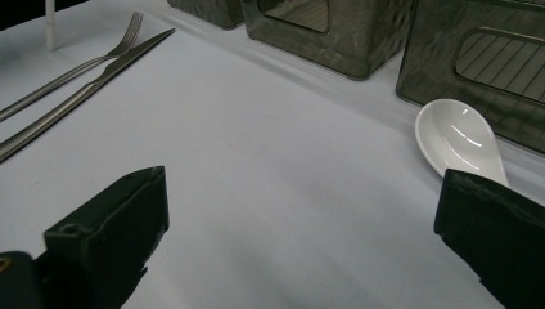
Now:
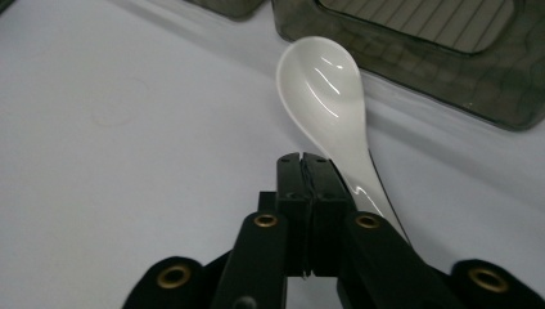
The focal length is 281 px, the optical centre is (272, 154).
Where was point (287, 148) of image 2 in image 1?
[424, 191]
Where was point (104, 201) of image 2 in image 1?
[249, 218]
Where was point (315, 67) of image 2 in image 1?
[451, 124]
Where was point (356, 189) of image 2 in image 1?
hidden
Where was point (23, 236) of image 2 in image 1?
[173, 240]
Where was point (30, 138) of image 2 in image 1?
[172, 155]
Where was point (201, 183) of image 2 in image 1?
[343, 213]
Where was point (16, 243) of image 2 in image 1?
[166, 245]
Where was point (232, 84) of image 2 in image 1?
[359, 131]
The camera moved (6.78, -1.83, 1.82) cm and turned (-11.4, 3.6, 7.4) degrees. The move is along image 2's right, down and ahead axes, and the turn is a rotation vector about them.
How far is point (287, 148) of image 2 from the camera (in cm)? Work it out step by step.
Same point in image 1: (424, 191)
Lens distortion: small
With the camera's turn undone = (424, 191) rotated by (11.4, -3.6, -7.4) degrees = (402, 117)
Shift in x = 402 − 287 = 115 px
Pixels from centre = 402 − 272 = 130 px
Depth = (focal length × move right − pixels from centre × move ahead) ÷ shift = (281 × 6.78 − 130 × 1.82) ÷ 115 = (1905.18 − 236.6) ÷ 115 = 1668.58 ÷ 115 = 14.5 cm
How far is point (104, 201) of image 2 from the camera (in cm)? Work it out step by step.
Same point in image 1: (249, 218)
Lens distortion: small
With the camera's turn undone = (249, 218) rotated by (11.4, -3.6, -7.4) degrees = (237, 165)
Shift in x = 237 − 104 = 133 px
Pixels from centre = 237 − 272 = -35 px
Depth = (focal length × move right − pixels from centre × move ahead) ÷ shift = (281 × 6.78 − (-35) × 1.82) ÷ 133 = (1905.18 − (-63.7)) ÷ 133 = 1968.88 ÷ 133 = 14.8 cm
